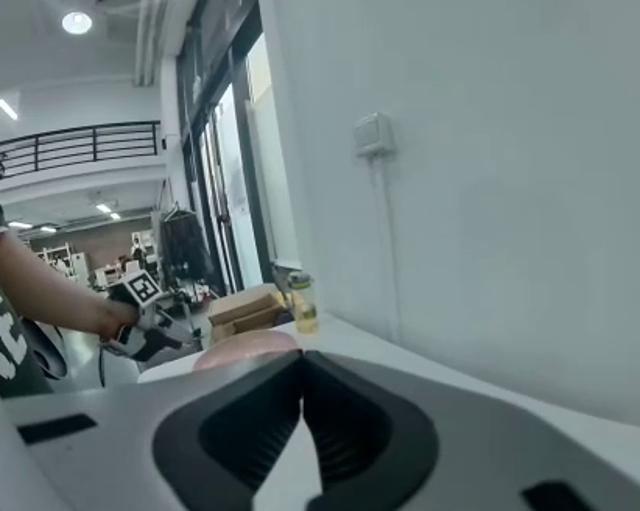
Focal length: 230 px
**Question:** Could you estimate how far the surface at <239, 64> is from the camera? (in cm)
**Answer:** It's 145 cm away.

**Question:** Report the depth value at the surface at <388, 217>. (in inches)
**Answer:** I'd estimate 21 in.

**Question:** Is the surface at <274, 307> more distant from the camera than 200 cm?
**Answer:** no

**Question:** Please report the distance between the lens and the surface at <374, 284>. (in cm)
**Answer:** Estimated at 62 cm.

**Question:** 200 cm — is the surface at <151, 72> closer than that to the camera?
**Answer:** no

